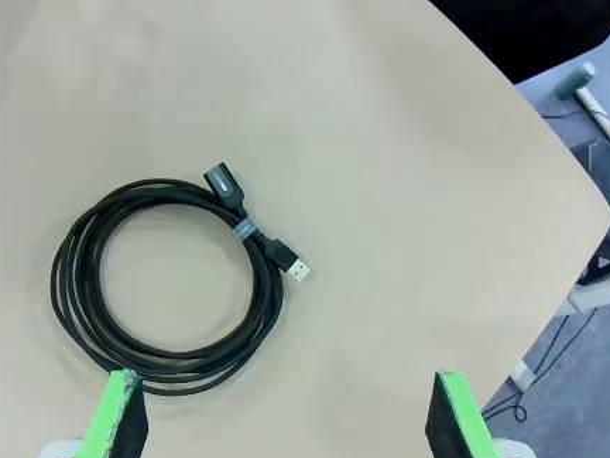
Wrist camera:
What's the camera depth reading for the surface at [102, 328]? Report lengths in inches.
13.1 in
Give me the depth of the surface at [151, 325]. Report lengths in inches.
13.7 in
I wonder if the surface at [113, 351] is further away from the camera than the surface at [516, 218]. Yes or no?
no
